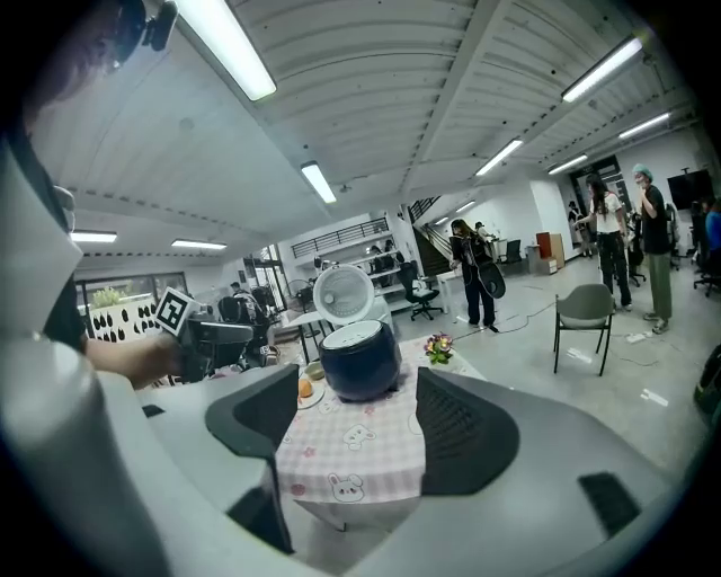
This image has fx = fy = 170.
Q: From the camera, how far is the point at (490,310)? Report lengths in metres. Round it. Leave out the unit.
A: 2.03
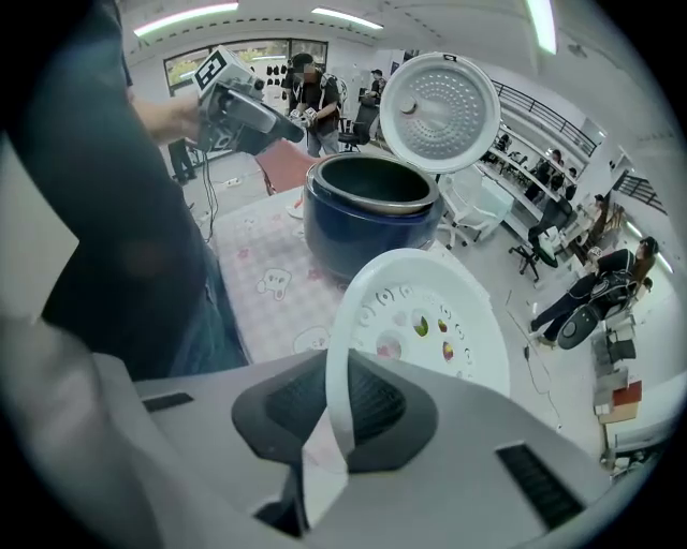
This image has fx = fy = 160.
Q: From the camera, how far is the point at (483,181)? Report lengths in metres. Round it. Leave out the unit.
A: 0.95
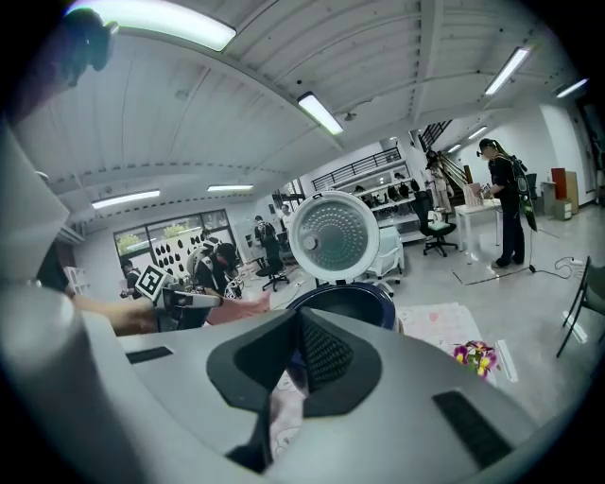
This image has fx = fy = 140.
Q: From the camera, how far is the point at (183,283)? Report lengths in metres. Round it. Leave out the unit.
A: 3.03
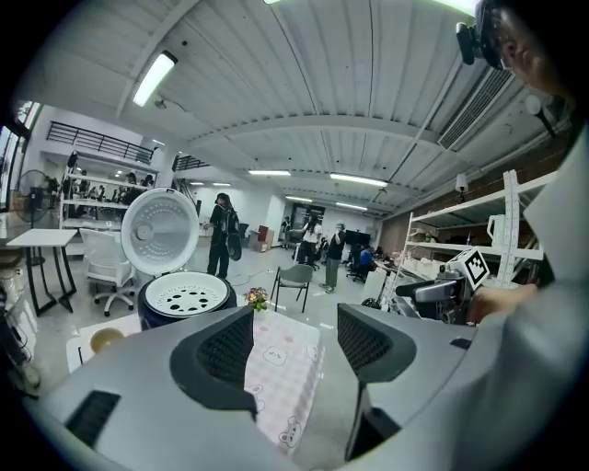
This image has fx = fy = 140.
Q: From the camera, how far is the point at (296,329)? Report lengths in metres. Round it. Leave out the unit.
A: 0.58
